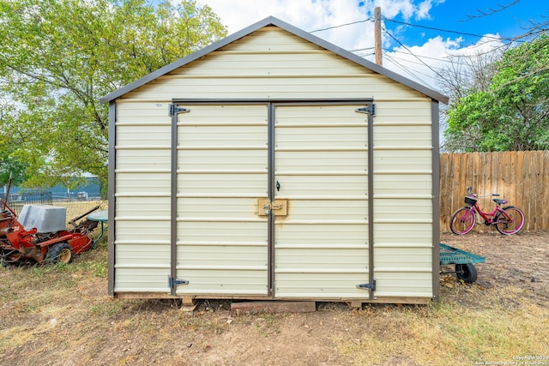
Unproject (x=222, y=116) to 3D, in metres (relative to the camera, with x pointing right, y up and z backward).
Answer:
(-0.61, 0.79, -2.90)

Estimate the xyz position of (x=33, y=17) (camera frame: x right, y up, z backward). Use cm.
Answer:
(-559, 383, -568)

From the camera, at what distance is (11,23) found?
5.59 m

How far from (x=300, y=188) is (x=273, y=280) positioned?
1.13 metres

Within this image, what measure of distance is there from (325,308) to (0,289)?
451 cm

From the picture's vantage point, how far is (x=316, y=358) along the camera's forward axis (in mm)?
2154

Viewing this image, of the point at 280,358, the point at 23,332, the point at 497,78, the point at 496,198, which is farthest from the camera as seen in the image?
the point at 497,78

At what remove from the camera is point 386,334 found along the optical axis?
2451 mm

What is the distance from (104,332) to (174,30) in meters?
6.77

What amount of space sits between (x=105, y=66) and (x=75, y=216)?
16.2ft

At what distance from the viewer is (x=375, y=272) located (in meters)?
2.84

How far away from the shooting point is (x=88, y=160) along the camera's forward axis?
616 centimetres

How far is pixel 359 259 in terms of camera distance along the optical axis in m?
2.85

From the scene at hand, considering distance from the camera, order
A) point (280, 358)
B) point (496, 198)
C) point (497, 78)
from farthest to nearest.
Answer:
1. point (497, 78)
2. point (496, 198)
3. point (280, 358)

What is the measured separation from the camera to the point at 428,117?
9.30 feet

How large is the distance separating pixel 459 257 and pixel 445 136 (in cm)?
1037

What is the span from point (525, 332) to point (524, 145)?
9.47 metres

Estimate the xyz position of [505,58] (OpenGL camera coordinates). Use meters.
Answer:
(6.89, 3.71, -7.32)

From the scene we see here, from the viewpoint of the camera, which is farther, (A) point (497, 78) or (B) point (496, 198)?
(A) point (497, 78)

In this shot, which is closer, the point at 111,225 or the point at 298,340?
the point at 298,340

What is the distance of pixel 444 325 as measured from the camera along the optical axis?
2541mm

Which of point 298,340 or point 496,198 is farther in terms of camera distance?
point 496,198

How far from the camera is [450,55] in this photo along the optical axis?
3.96 metres
